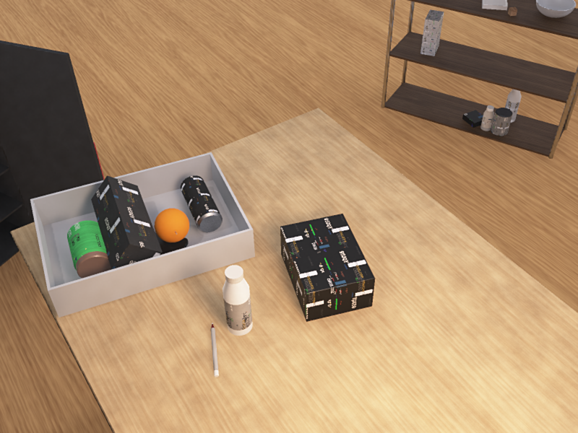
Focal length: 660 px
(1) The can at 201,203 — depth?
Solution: 133 cm
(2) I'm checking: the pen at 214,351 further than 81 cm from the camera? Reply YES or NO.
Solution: YES
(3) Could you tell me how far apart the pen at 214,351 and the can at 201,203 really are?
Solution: 33 cm
